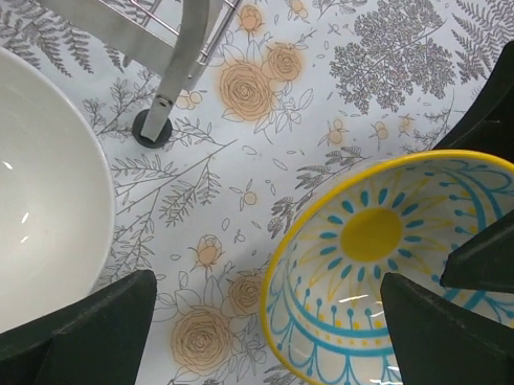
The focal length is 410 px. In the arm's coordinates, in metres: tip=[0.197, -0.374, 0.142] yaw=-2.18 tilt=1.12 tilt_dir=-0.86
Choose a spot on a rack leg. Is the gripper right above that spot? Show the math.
Rack leg: pixel (181, 61)
Spot straight below the gripper: (180, 292)
Offset right in the image ~ -0.033 m
Offset up in the image ~ 0.087 m
Image right, in the arm's axes = (cos(yaw), sin(yaw)) = (cos(-2.18), sin(-2.18)) = (-0.572, -0.820)
Image up, in the arm's axes = (-sin(yaw), cos(yaw)) = (0.820, -0.572)
Move = offset right * image right + offset up * image up = -0.033 * (-0.572, -0.820) + 0.087 * (0.820, -0.572) = (0.090, -0.023) m
Goal = tip + move = (0.197, -0.374) + (0.090, -0.023) = (0.287, -0.397) m
Distance to move = sqrt(0.090**2 + (-0.023)**2) = 0.093 m
Lined up (within 0.02 m)? 0.093 >= 0.02, so no
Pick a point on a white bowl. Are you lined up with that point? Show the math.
White bowl: pixel (7, 207)
Spot straight below the gripper: (180, 292)
Offset right in the image ~ -0.092 m
Offset up in the image ~ 0.036 m
Image right, in the arm's axes = (cos(yaw), sin(yaw)) = (cos(-2.18), sin(-2.18)) = (-0.572, -0.820)
Image up, in the arm's axes = (-sin(yaw), cos(yaw)) = (0.820, -0.572)
Move = offset right * image right + offset up * image up = -0.092 * (-0.572, -0.820) + 0.036 * (0.820, -0.572) = (0.082, 0.055) m
Goal = tip + move = (0.197, -0.374) + (0.082, 0.055) = (0.279, -0.319) m
Distance to move = sqrt(0.082**2 + 0.055**2) = 0.099 m
Lined up (within 0.02 m)? 0.099 >= 0.02, so no
